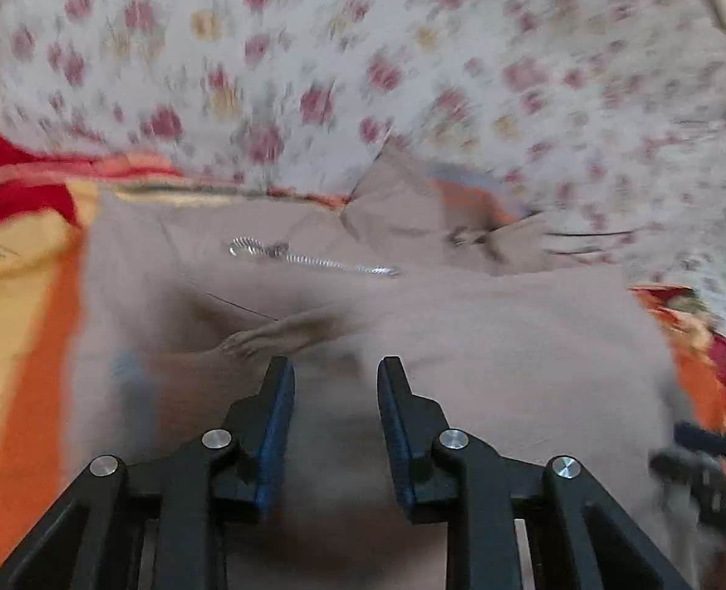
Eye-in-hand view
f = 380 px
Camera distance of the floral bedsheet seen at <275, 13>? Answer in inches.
around 8.4 in
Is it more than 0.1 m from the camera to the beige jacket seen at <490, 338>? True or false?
true
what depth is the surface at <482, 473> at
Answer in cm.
around 7.0 cm
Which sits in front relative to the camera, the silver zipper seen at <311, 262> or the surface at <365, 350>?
the surface at <365, 350>
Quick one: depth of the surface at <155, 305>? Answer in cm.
around 14.5 cm
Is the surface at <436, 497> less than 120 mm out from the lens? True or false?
true
